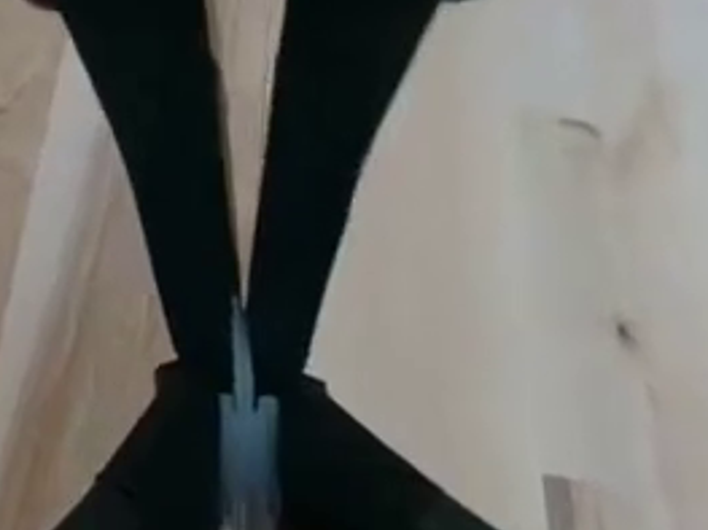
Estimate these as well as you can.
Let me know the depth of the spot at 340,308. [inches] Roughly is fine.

11

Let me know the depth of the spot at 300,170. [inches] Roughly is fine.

4

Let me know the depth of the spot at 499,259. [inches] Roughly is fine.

13

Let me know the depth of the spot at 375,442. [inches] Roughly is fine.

3

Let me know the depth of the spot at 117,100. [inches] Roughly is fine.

4

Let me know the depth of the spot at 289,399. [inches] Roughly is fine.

4

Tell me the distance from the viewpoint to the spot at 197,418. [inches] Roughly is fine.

3

